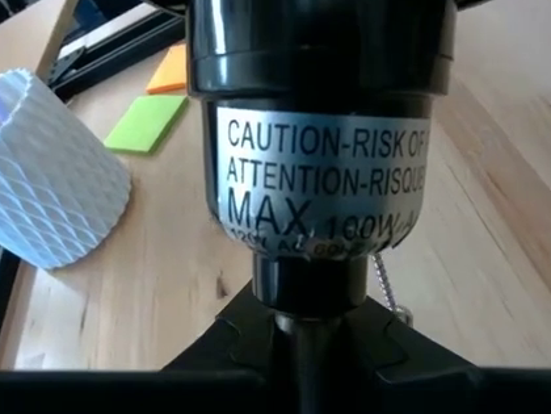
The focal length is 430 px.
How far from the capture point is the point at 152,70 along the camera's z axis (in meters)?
0.506

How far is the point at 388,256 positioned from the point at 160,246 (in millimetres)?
174

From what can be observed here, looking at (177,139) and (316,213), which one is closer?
(316,213)

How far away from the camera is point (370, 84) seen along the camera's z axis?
0.061 m

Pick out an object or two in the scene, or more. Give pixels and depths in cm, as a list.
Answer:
- green note (148, 120): 43.3 cm
- black socket (322, 115): 6.2 cm

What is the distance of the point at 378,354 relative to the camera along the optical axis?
0.063 m

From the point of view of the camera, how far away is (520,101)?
27.9 cm

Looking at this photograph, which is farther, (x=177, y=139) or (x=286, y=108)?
(x=177, y=139)

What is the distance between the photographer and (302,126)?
62mm

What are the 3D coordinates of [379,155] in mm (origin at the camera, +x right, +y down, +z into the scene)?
(16, -8, 64)

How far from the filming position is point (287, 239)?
66 mm

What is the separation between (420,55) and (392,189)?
0.066 feet

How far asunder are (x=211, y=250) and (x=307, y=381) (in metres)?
0.237

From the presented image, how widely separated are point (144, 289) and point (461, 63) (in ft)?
0.941

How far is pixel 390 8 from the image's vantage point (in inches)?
2.34

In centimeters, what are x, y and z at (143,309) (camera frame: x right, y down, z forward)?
(-9.3, 7.2, 29.6)

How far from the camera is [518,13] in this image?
327 mm

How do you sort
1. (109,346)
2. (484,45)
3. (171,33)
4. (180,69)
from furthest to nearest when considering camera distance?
(171,33)
(180,69)
(484,45)
(109,346)
